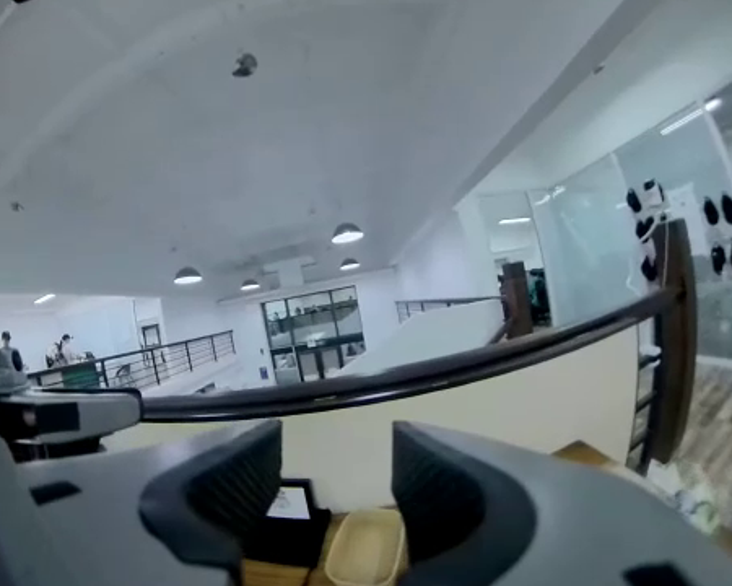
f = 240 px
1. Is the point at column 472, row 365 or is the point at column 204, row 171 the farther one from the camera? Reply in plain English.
Comparing the point at column 204, row 171 and the point at column 472, row 365, the more distant object is the point at column 204, row 171.
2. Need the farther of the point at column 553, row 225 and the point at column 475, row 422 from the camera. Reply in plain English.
Comparing the point at column 475, row 422 and the point at column 553, row 225, the more distant object is the point at column 553, row 225.
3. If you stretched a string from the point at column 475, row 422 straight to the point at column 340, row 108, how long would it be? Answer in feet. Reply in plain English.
Between the point at column 475, row 422 and the point at column 340, row 108, the distance is 10.8 feet.
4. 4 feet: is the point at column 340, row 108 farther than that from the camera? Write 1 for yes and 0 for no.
1
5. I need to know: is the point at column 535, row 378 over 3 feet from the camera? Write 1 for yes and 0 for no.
0
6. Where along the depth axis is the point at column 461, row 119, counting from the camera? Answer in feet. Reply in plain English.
The camera is separated from the point at column 461, row 119 by 6.3 feet.
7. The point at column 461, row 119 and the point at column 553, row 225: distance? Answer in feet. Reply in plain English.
Straight-line distance, the point at column 461, row 119 to the point at column 553, row 225: 7.9 feet.
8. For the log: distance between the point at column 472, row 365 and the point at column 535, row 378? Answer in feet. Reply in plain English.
distance from the point at column 472, row 365 to the point at column 535, row 378 is roughly 0.5 feet
